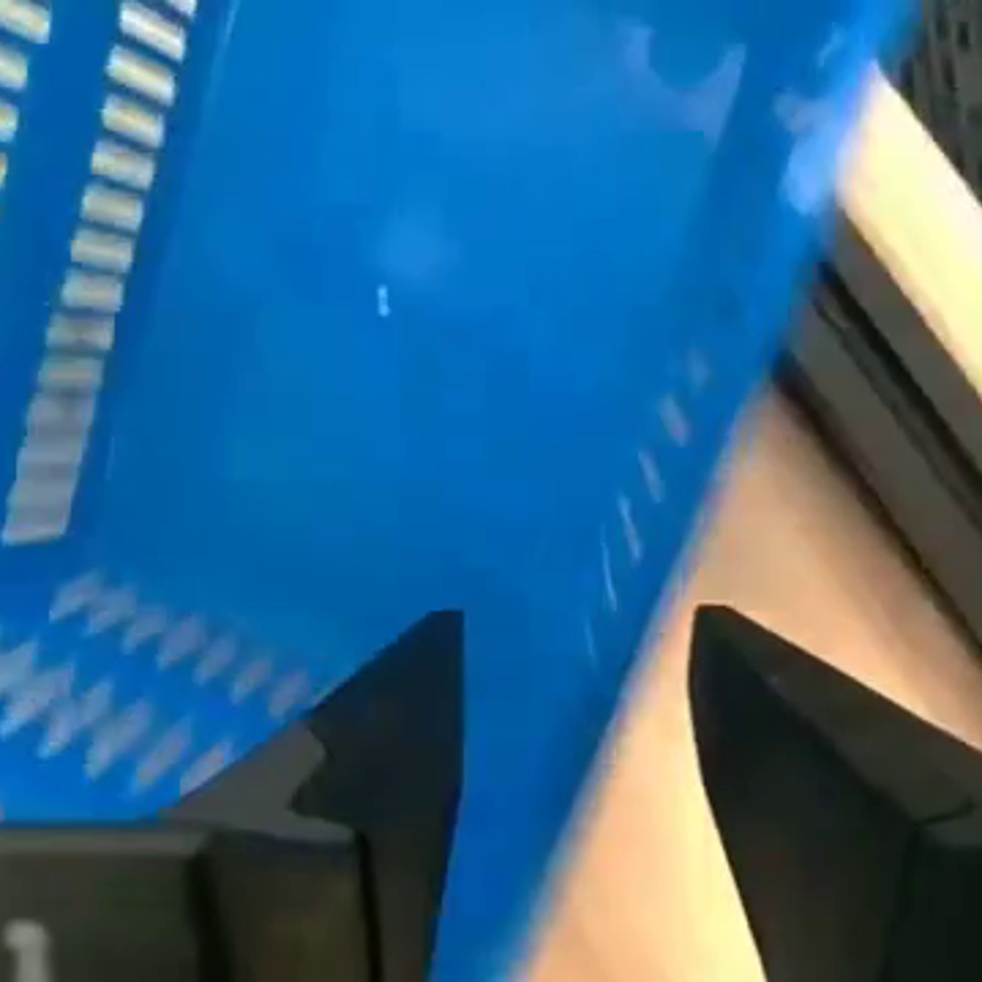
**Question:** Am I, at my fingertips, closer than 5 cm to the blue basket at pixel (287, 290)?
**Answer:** Nope

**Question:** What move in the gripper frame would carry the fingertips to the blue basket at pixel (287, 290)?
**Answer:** 4.5 cm to the left, 3.6 cm up, 5.4 cm forward

